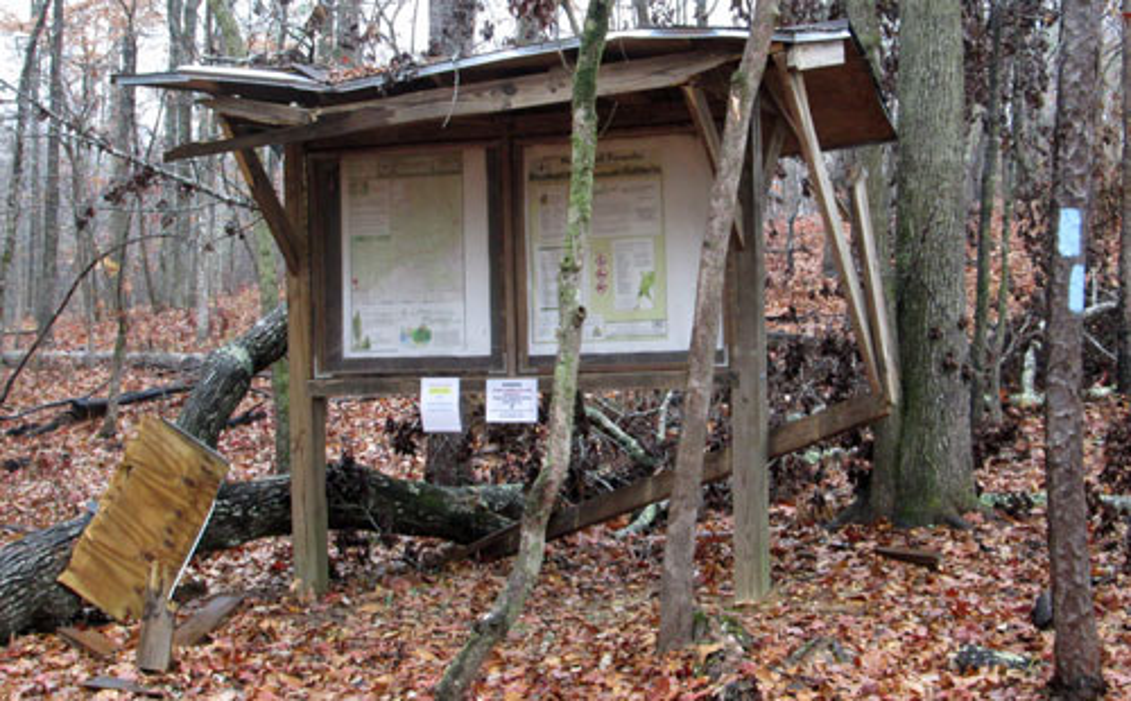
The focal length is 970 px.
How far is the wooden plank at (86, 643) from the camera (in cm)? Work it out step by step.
Endpoints: (59, 627), (111, 658)
Actual span ≈ 35.8 cm
Apparent span = √((111 - 59)² + (658 - 627)²) = 61 px
Depth = focal length × actual span / apparent span = 970 × 35.8 / 61 = 569.3 cm
